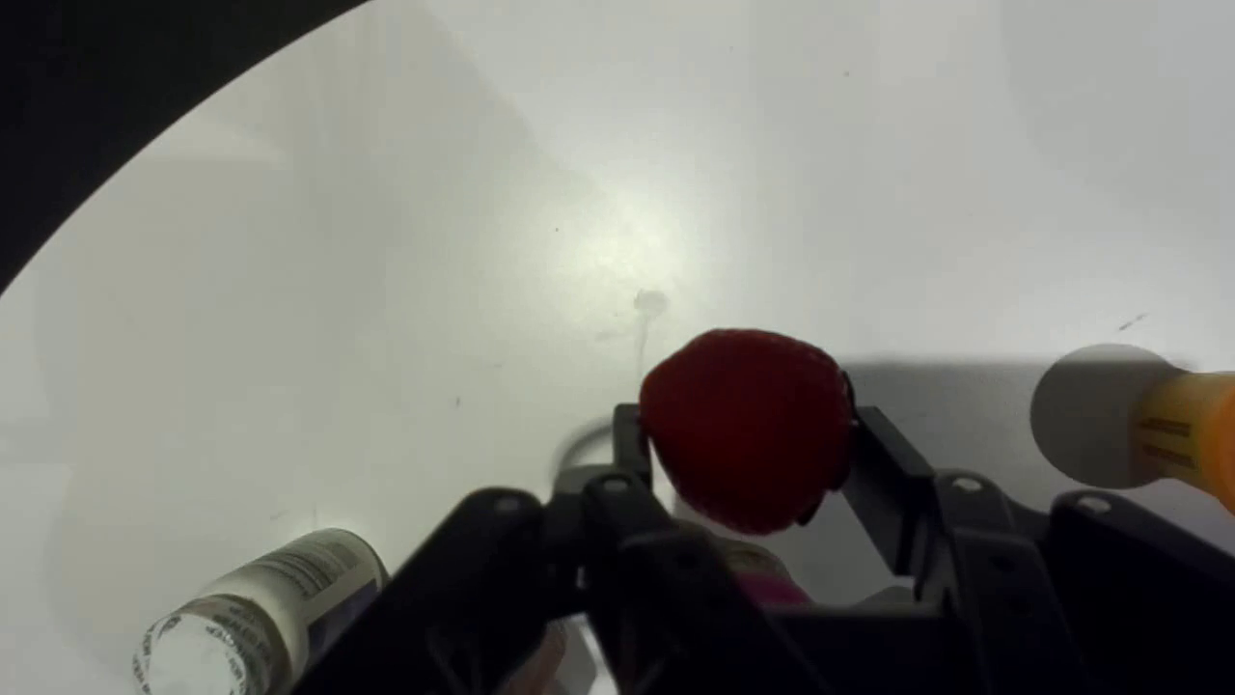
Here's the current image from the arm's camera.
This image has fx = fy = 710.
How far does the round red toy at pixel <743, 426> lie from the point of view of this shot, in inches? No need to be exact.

6 in

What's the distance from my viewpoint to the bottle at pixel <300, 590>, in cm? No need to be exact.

25 cm

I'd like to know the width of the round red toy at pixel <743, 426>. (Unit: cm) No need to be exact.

4 cm

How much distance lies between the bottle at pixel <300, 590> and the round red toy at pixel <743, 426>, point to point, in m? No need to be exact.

0.19 m

